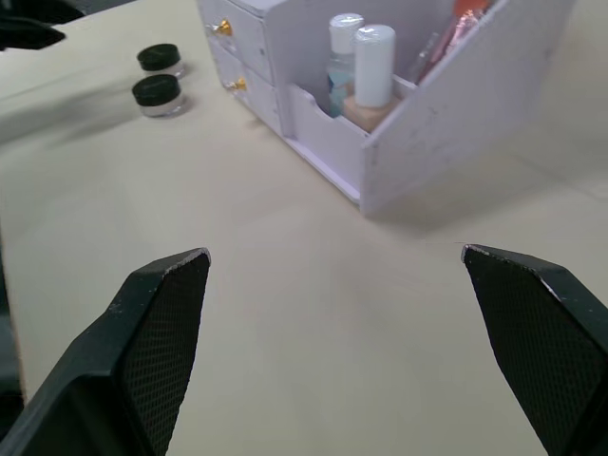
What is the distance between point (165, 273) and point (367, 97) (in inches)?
8.19

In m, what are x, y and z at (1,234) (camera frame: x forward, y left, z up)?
(0.326, 0.269, -0.008)

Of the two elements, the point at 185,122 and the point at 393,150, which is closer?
the point at 393,150

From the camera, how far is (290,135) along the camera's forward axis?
345 millimetres

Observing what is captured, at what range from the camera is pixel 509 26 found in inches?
9.50

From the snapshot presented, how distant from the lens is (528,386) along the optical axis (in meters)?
0.074

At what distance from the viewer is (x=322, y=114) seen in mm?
284

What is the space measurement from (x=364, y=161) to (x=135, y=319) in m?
0.207

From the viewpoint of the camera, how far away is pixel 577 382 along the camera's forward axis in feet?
0.201

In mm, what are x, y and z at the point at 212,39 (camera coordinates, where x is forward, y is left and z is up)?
(387, 96, 194)

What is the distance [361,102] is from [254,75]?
0.424 ft

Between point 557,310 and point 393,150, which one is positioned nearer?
point 557,310

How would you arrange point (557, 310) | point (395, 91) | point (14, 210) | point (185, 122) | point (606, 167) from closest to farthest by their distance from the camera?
1. point (557, 310)
2. point (395, 91)
3. point (606, 167)
4. point (14, 210)
5. point (185, 122)

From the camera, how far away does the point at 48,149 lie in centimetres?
40.3

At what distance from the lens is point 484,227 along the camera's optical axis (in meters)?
0.268

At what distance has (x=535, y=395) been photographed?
7.2cm

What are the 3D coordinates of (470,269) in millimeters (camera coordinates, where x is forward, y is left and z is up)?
(99, -45, -12)

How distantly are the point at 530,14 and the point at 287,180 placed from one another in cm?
21.2

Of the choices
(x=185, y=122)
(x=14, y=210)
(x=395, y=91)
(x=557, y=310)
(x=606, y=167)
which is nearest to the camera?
(x=557, y=310)

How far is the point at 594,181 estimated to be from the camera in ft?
0.930

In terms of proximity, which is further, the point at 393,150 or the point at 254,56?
the point at 254,56

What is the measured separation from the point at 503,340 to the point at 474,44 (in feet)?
0.711
